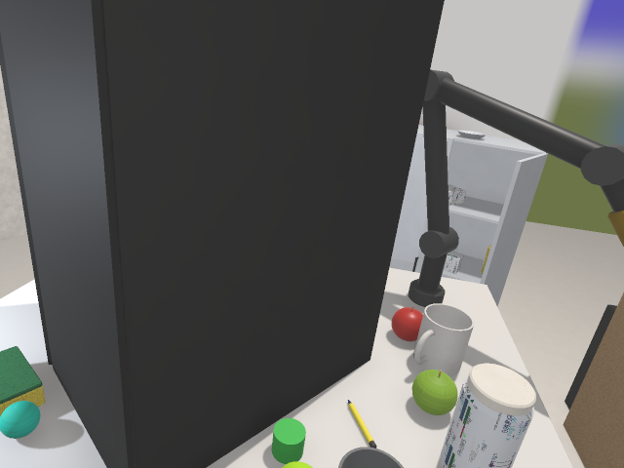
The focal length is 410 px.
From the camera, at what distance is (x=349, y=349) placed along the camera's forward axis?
2.164 ft

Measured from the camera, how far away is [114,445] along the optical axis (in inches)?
17.10

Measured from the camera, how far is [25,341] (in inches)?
26.06

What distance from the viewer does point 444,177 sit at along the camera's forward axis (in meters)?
0.854

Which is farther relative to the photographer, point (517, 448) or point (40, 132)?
point (517, 448)

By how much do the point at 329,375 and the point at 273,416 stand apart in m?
0.113

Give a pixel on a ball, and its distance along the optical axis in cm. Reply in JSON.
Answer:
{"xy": [19, 419], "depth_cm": 48.5}

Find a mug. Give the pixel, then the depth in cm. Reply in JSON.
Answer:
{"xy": [442, 339], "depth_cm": 68.9}

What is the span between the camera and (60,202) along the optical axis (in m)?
0.399

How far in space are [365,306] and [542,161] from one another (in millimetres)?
1225

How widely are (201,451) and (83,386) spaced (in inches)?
6.42

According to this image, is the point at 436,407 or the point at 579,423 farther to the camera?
the point at 579,423

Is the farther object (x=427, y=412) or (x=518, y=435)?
(x=427, y=412)

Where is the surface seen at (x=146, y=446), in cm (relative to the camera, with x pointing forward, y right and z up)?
(41.6, -17.0, -21.8)

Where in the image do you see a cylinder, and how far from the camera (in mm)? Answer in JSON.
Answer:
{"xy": [288, 441], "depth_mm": 510}

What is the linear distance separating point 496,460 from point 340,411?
0.696 ft

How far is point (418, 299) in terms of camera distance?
3.011 ft

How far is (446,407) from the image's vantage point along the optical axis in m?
0.600

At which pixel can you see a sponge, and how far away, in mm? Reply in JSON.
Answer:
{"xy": [1, 383], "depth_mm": 530}

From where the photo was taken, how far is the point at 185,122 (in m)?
0.327

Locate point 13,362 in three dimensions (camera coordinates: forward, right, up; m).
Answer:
(0.567, -0.424, -0.182)
